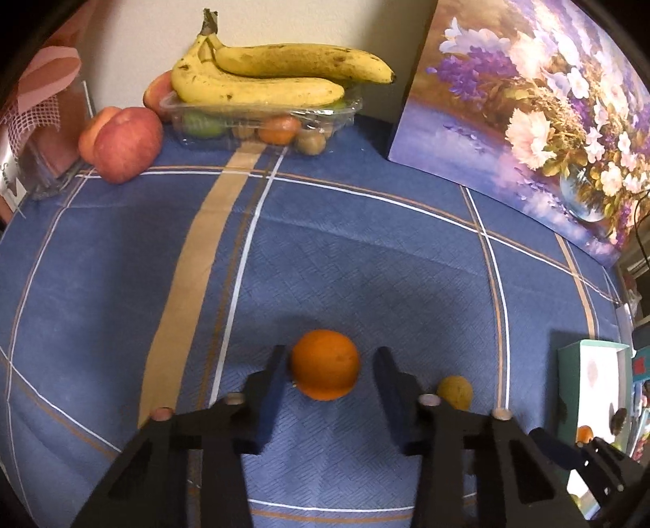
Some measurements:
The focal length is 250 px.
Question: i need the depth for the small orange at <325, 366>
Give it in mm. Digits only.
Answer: 108

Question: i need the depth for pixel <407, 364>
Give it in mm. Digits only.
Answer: 140

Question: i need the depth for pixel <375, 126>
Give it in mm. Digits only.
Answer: 257

